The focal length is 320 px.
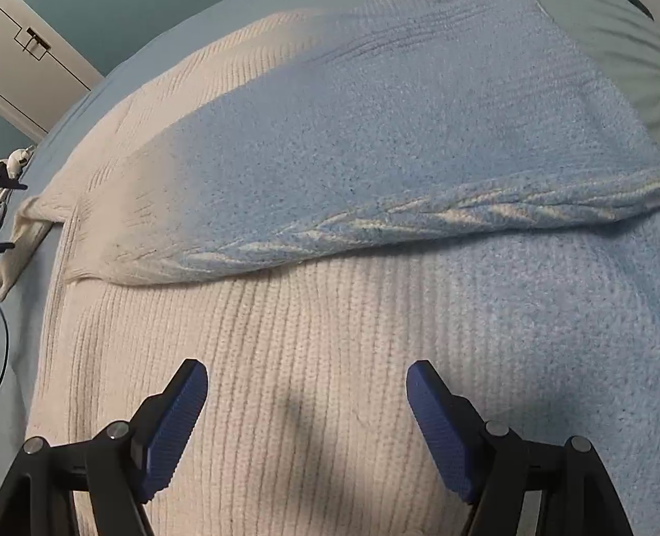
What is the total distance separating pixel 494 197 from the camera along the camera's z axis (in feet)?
0.642

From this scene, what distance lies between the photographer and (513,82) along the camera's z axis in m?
0.242

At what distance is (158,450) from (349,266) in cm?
18.2

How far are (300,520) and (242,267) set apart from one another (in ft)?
0.650

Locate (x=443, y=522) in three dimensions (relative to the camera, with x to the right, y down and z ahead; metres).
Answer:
(0.075, 0.156, 0.145)

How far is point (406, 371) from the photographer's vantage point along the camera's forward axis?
0.199m

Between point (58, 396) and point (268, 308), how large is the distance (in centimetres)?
31.6

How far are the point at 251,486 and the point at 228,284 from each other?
0.164 metres

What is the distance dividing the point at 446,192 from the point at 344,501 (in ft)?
0.720

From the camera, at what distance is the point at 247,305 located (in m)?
0.248

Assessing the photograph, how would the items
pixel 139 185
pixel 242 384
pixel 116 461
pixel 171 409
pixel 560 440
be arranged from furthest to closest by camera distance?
pixel 139 185, pixel 242 384, pixel 560 440, pixel 171 409, pixel 116 461

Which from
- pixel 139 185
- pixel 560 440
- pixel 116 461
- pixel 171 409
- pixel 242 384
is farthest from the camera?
pixel 139 185

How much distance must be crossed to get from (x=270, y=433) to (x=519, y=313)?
7.57 inches

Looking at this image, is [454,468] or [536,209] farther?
[536,209]

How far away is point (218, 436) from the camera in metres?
0.212

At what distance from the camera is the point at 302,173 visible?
263 millimetres

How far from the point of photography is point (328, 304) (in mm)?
229

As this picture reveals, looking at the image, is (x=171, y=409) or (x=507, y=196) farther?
(x=507, y=196)

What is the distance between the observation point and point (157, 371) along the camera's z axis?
253 millimetres

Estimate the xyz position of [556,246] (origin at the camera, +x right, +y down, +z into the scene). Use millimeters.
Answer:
(166, -17, 192)

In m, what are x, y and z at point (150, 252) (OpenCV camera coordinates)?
(-0.175, -0.016, 0.281)

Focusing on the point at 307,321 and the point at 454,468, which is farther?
the point at 307,321

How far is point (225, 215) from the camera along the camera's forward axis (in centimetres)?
26.7
